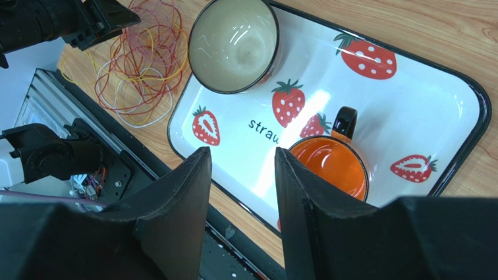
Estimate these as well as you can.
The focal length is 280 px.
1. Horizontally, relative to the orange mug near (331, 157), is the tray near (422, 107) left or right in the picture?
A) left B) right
B)
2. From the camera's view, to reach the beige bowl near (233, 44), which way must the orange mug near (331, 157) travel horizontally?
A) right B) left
B)
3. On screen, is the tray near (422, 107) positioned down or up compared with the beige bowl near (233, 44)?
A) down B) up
A)
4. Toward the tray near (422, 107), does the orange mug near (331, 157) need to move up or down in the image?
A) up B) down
A)
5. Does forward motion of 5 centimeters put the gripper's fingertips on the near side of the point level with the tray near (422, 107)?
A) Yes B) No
A)
